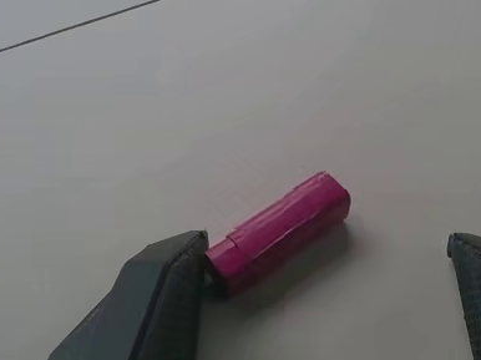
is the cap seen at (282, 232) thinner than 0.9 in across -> yes
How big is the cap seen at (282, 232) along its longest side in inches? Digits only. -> 1.3
